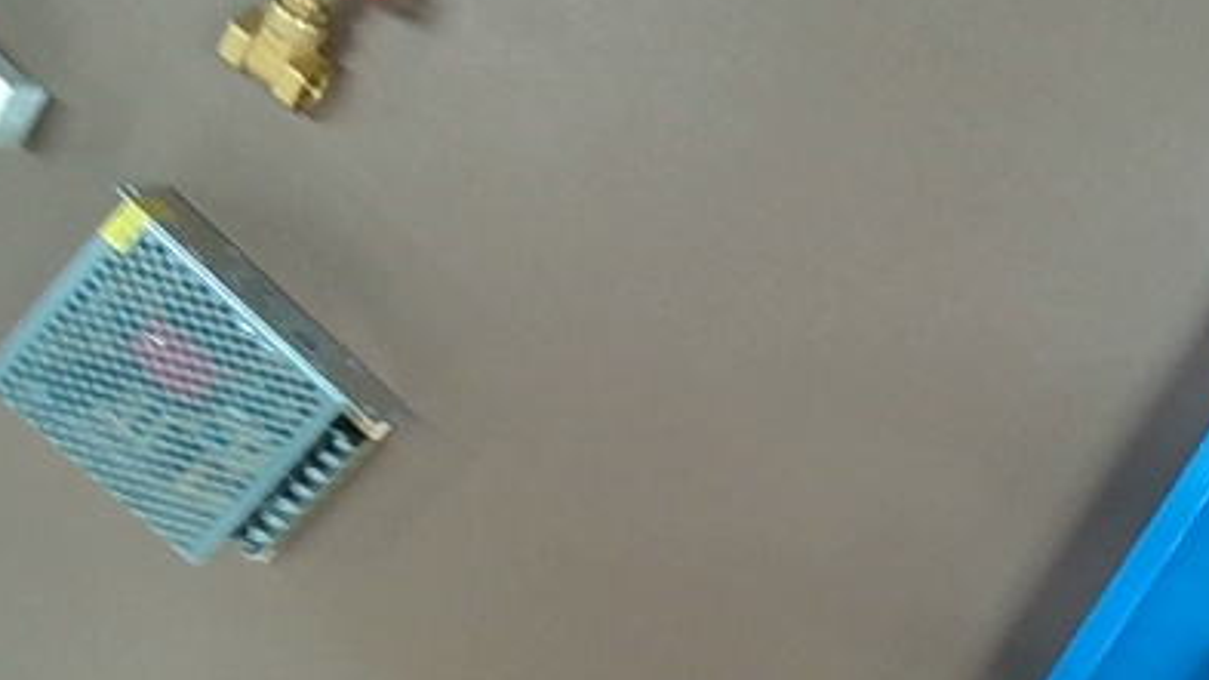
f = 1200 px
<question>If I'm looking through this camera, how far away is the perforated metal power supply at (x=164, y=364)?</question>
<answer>Depth: 0.466 metres.</answer>
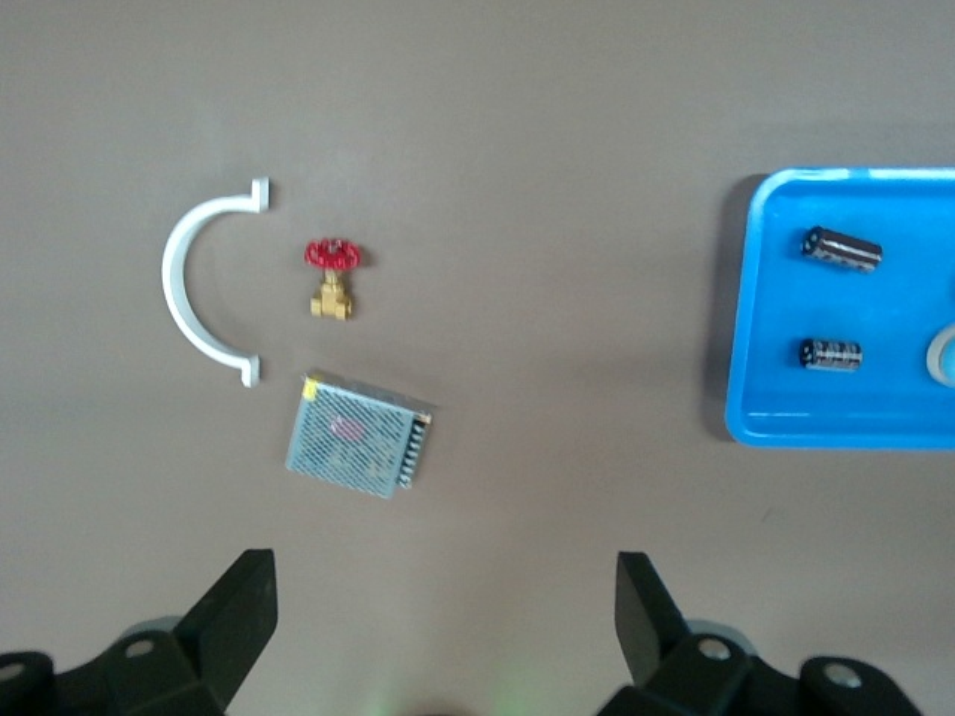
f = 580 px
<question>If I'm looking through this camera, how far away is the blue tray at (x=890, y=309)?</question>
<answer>Depth: 0.564 metres.</answer>
